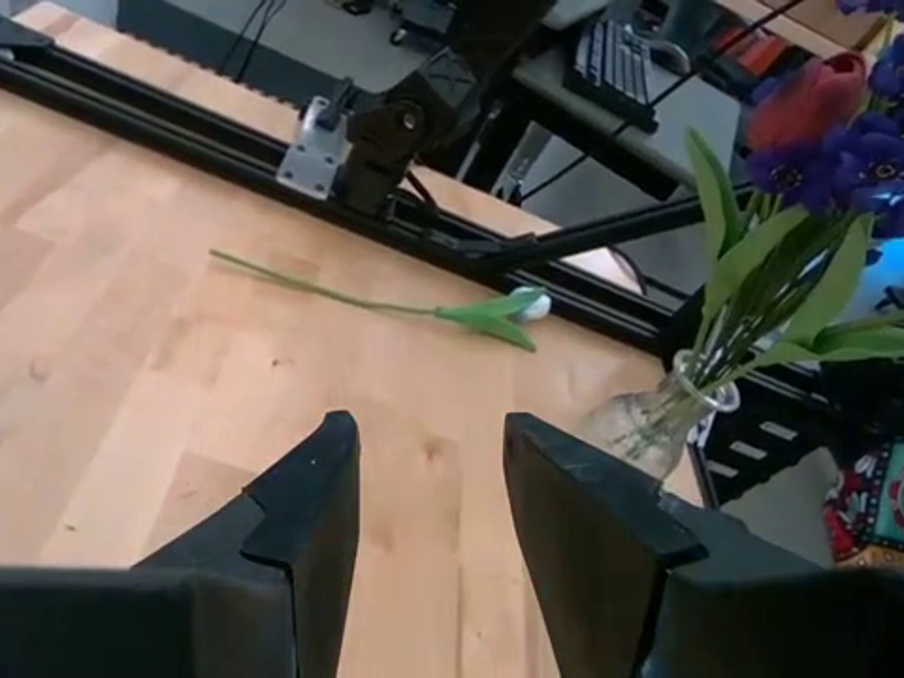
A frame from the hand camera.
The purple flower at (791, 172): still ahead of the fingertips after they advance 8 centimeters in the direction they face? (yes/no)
yes

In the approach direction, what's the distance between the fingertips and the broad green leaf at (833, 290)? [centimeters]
18.8 centimeters

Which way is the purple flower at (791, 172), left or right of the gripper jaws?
right

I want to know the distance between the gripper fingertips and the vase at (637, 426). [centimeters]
38.1 centimeters

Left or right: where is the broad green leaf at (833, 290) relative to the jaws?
right

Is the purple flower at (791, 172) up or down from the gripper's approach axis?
up

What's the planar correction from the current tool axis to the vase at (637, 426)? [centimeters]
right by 17.9 centimeters, down by 15.1 centimeters

